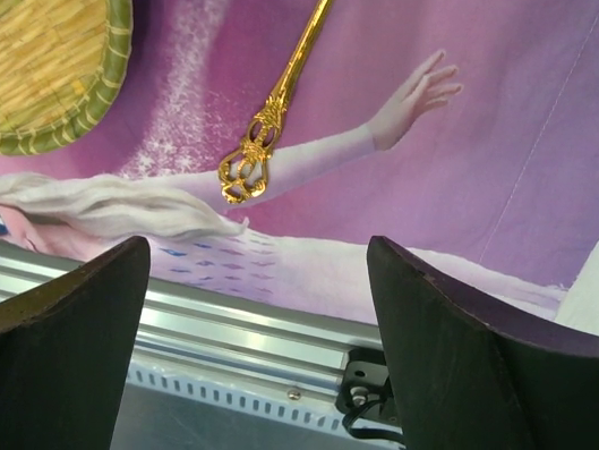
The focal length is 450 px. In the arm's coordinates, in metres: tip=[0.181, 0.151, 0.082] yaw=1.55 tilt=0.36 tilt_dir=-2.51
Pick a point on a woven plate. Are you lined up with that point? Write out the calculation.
Woven plate: at (17, 59)
Going straight down, the gripper lands at: (292, 144)
Gap right in the picture ~ -0.127 m
Gap up in the picture ~ 0.032 m
Picture right, in the arm's axes = (cos(yaw), sin(yaw)) = (cos(1.55), sin(1.55)) = (0.021, 1.000)
Picture up, in the arm's axes = (-sin(yaw), cos(yaw)) = (-1.000, 0.021)
Move = gap right * picture right + gap up * picture up = -0.127 * (0.021, 1.000) + 0.032 * (-1.000, 0.021) = (-0.035, -0.126) m
New position = tip + move = (0.181, 0.151) + (-0.035, -0.126) = (0.146, 0.025) m
Distance to move = sqrt((-0.035)**2 + (-0.126)**2) = 0.131 m
Lined up (within 0.02 m)? 0.131 >= 0.02, so no
